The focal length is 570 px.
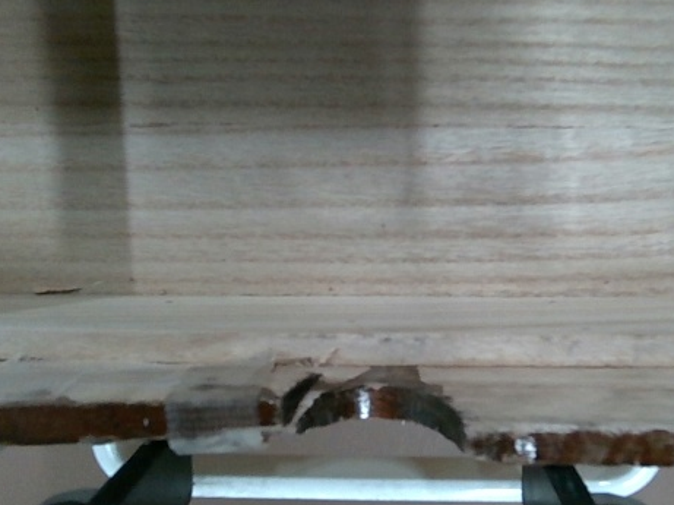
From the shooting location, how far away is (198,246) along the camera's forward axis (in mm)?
200

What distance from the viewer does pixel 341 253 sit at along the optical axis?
19.5 centimetres

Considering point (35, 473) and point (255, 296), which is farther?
point (35, 473)

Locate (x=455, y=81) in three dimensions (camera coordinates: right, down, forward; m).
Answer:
(0.039, -0.056, 0.182)

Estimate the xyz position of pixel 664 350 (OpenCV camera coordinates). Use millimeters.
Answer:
(81, 24, 133)

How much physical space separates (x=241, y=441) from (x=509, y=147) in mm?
126

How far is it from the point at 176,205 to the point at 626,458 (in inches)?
6.14

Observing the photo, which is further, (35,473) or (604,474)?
(35,473)

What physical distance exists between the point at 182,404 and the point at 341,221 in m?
0.095

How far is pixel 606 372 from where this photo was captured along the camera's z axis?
12.8cm

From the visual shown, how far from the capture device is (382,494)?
18.5 cm

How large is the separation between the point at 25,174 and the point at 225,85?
0.250ft

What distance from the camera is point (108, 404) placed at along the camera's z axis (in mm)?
116

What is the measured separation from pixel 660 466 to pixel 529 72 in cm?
12.6

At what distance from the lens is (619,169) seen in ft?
0.592

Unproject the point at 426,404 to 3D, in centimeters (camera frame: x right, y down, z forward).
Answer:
(1.8, 3.1, 11.4)

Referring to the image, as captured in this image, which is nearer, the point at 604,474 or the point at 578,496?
the point at 578,496

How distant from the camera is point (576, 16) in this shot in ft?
0.570

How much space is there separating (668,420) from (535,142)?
0.344 feet

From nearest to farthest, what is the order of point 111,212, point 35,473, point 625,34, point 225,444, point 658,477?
point 225,444
point 625,34
point 111,212
point 658,477
point 35,473

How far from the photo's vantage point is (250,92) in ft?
0.623

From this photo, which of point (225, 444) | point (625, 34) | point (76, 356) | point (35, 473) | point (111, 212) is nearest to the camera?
point (225, 444)

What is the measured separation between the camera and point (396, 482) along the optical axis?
18.5cm
